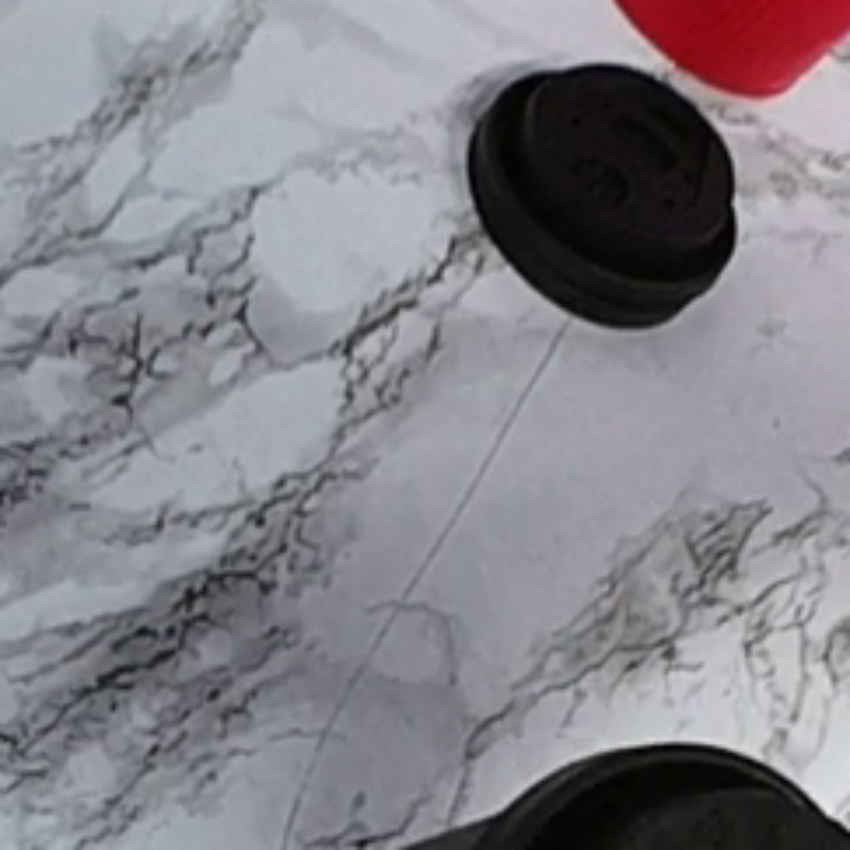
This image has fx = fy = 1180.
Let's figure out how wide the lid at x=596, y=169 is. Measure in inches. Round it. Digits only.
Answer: 3
